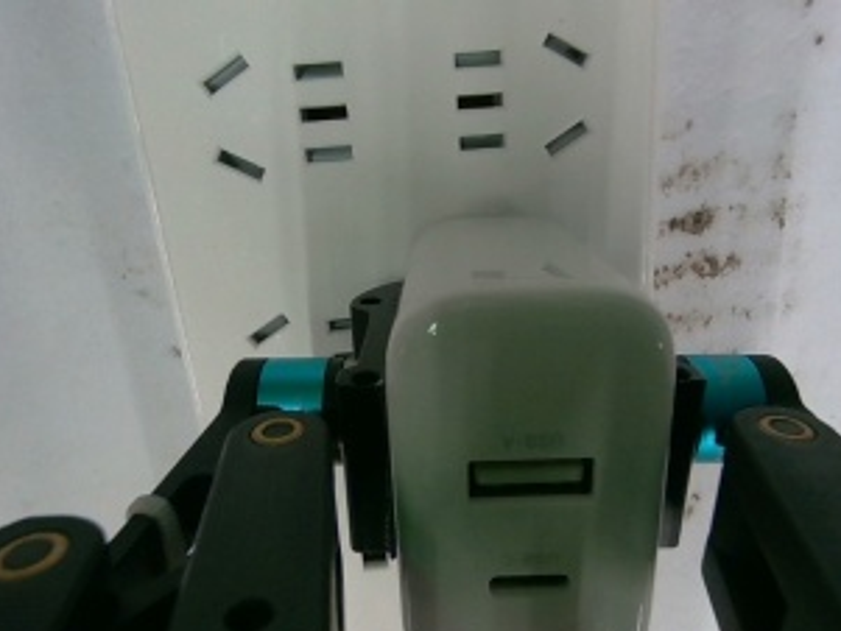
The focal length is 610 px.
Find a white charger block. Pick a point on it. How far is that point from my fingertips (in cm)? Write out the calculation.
Where the fingertips would meet: pixel (482, 369), depth ≈ 11.2 cm
White charger block: pixel (532, 355), depth ≈ 6.6 cm
Ahead = object depth − fingertip depth = 6.6 − 11.2 = -4.6 cm
Right of the fingertips ≈ 0.2 cm
Down from the fingertips ≈ -0.4 cm
Straight-line distance = √(ahead² + right² + down²) = √((-4.6)² + 0.2² + (-0.4)²) = 4.6 cm
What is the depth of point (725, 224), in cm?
13.8
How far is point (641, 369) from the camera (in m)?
0.07
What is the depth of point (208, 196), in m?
0.10
